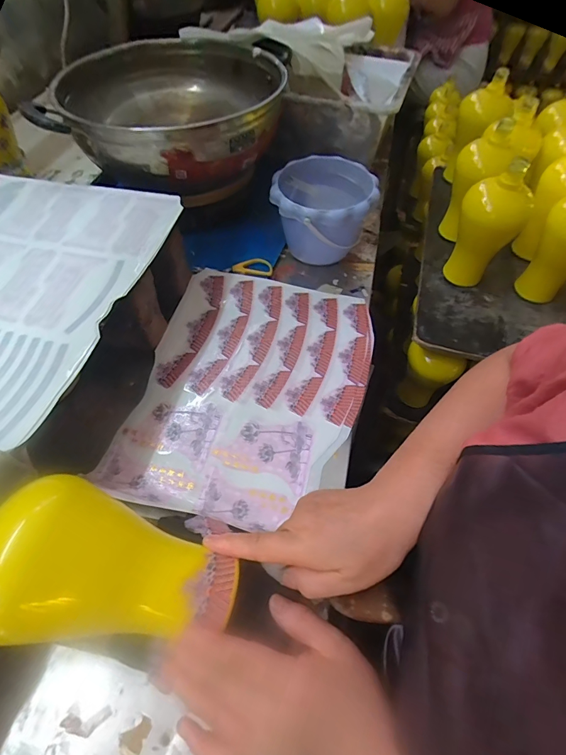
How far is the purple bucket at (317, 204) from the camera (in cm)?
61.0
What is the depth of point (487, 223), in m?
0.599
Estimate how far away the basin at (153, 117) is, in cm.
57.8
